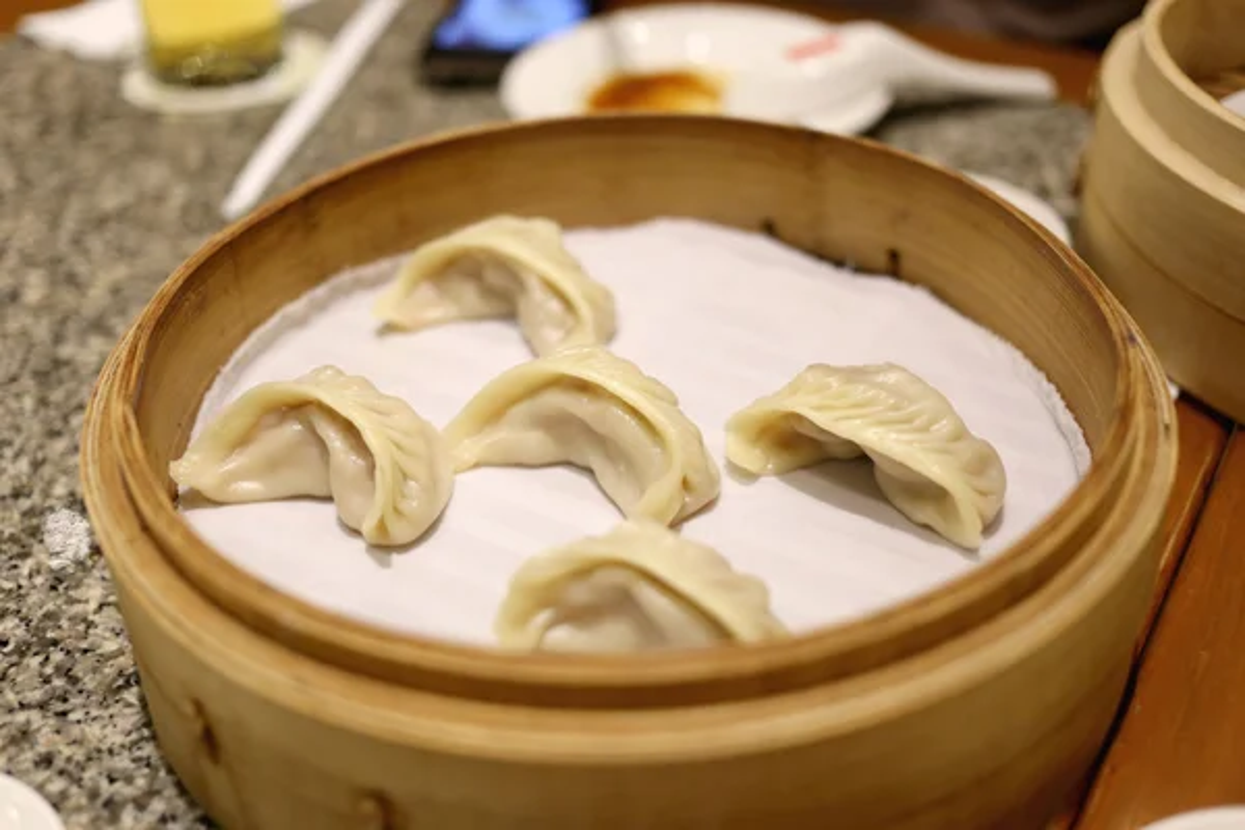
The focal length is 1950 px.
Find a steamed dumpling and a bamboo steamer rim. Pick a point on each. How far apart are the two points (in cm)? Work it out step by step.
Steamed dumpling: pixel (633, 596), depth ≈ 43.3 cm
Bamboo steamer rim: pixel (604, 731), depth ≈ 37.2 cm
Offset across the image ≈ 2.1 cm
Depth offset = 43.3 - 37.2 = 6.1 cm
Distance = √(offset across the image² + depth offset²) = √(2.1² + 6.1²) = 6.5 cm
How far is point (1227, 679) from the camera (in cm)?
46.4
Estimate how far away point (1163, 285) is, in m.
0.545
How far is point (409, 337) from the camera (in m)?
0.561
